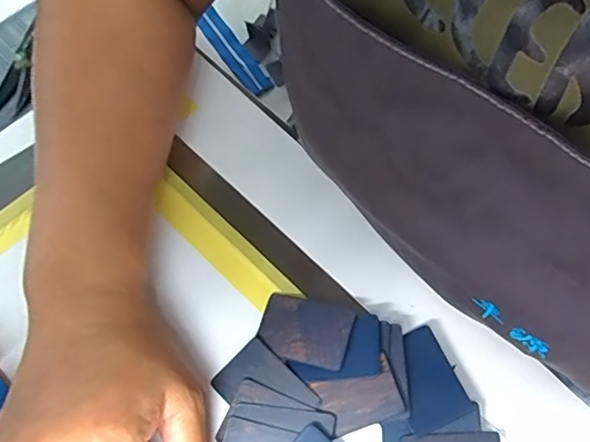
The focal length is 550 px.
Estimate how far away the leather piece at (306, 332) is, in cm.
30.0
